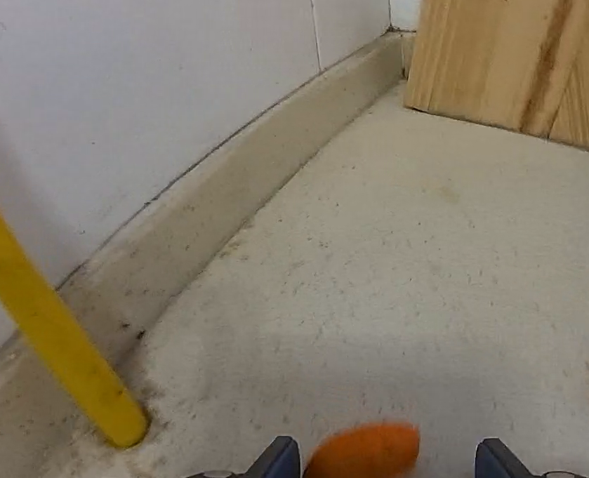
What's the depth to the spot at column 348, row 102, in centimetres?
36.0 centimetres
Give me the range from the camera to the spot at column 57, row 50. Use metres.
0.180 metres
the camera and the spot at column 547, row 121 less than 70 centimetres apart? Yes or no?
yes
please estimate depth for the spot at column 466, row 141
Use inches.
12.7 inches
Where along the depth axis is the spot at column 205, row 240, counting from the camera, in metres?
0.258 metres
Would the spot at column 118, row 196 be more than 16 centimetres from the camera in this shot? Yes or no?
yes
